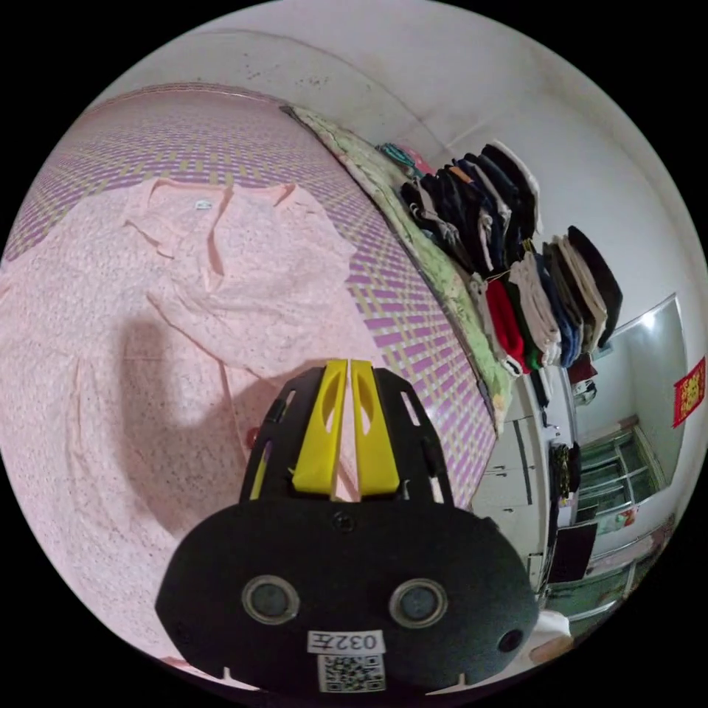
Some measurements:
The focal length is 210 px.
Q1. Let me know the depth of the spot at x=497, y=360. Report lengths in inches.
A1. Roughly 16.9 inches.

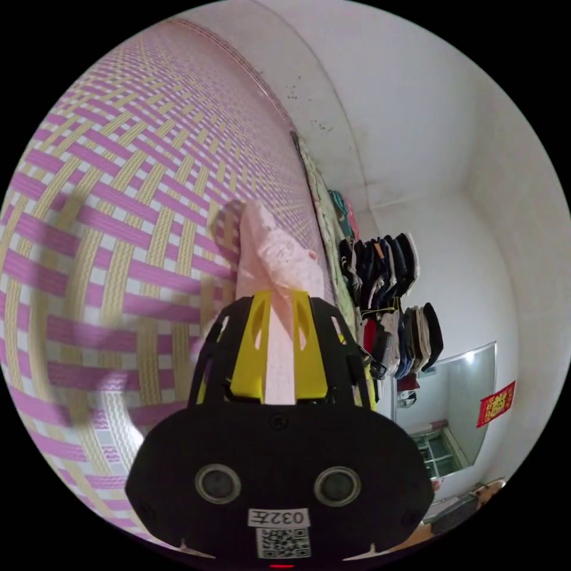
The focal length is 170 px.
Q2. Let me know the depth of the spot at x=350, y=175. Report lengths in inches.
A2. Roughly 52.8 inches.

